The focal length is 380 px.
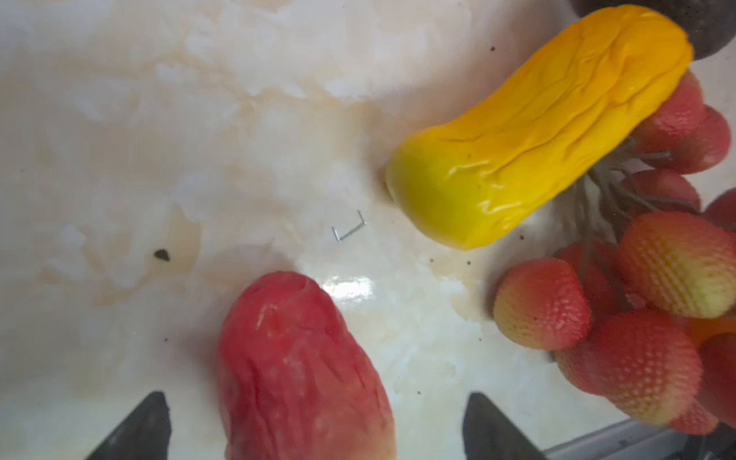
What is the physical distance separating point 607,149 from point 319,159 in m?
0.095

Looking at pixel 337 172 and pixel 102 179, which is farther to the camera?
pixel 337 172

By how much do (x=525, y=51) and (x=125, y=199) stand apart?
0.558 ft

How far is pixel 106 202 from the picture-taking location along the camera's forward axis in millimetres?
99

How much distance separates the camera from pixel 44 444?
0.105 metres

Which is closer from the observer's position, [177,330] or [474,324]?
[177,330]

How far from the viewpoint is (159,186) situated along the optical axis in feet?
0.347

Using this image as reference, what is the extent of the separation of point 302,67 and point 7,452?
13.6cm

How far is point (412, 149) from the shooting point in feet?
0.413

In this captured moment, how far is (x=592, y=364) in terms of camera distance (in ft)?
0.599

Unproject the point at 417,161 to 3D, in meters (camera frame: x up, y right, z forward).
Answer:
(0.021, 0.015, 0.124)

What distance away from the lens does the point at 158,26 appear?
0.096 m

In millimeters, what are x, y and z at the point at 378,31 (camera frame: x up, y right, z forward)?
(66, 3, 133)

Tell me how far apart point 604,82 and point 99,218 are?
0.533ft

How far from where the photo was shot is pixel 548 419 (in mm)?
249

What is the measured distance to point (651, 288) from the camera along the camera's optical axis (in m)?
0.171

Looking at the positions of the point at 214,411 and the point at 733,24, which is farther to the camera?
the point at 733,24

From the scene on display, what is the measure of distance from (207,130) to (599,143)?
125 mm

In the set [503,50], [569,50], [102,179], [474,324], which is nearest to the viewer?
[102,179]

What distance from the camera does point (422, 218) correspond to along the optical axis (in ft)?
0.424

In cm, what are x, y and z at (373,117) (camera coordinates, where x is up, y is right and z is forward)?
(3.9, 0.1, 14.0)

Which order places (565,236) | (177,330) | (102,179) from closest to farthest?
1. (102,179)
2. (177,330)
3. (565,236)

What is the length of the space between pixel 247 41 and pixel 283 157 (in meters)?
0.035
